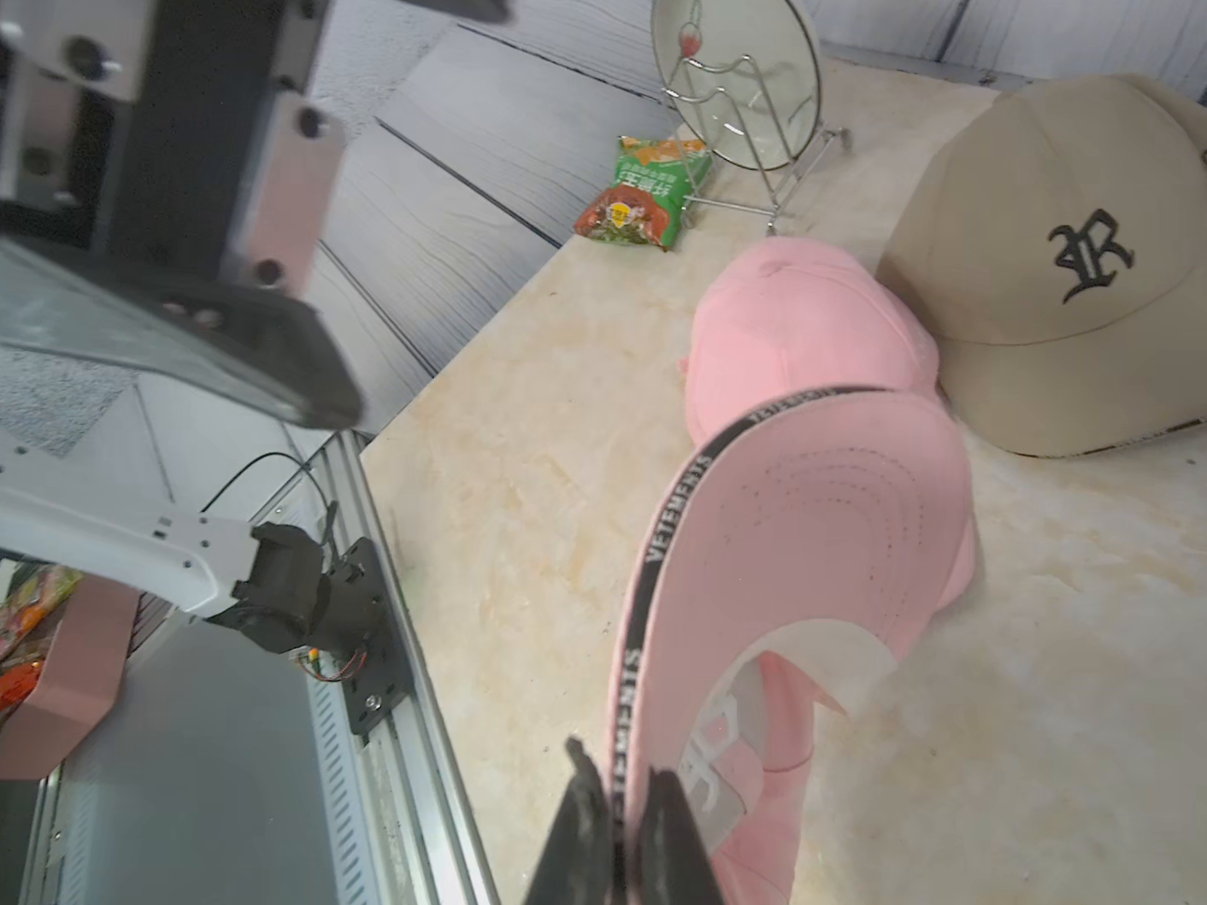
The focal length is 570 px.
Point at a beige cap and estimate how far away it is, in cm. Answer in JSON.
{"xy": [1076, 271], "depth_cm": 32.3}
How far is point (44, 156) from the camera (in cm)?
12.2
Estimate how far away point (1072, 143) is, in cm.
32.0
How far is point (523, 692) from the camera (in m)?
0.460
